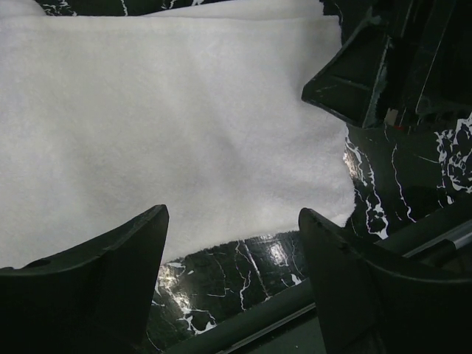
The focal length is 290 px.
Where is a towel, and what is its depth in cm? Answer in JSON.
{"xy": [130, 114], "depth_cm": 22.8}
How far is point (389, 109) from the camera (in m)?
0.168
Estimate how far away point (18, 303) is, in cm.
5.0
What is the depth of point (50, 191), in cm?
21.6
